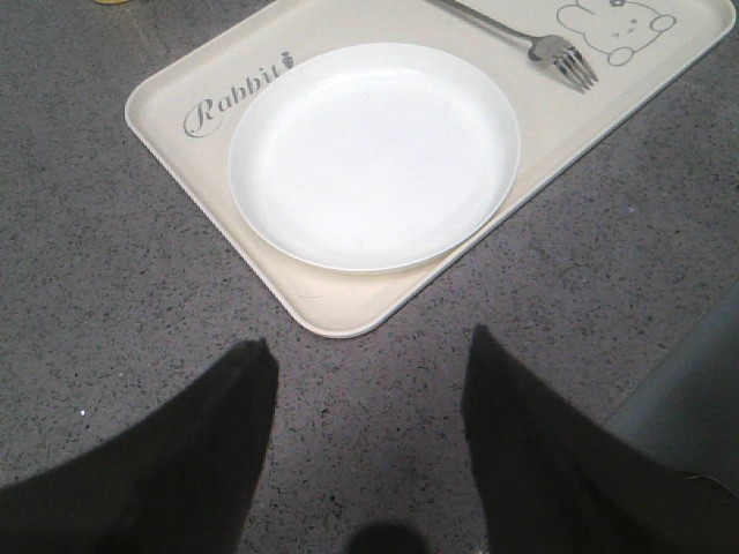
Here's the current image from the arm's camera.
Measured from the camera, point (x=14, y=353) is 33.3 centimeters away.
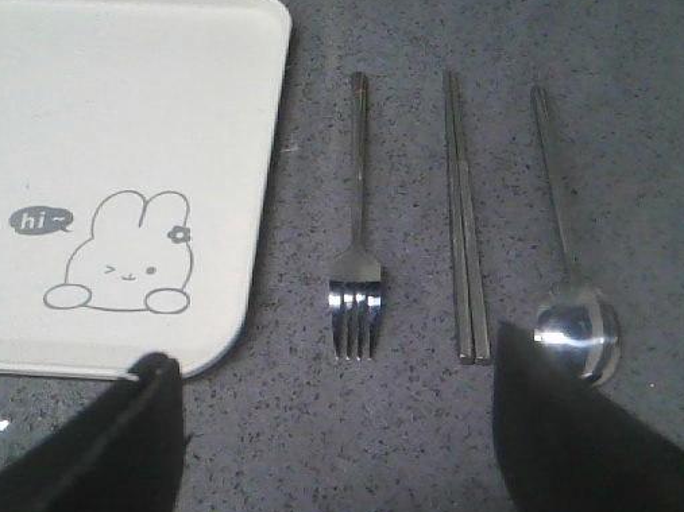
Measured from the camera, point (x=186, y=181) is 34.9 centimeters away.
